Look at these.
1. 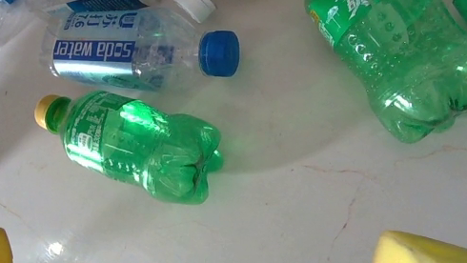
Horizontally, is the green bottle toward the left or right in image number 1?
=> left
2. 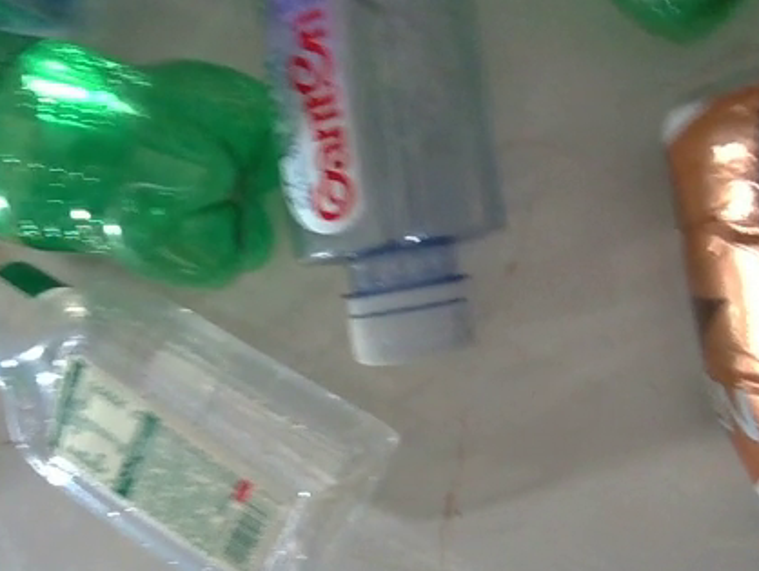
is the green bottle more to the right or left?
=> left
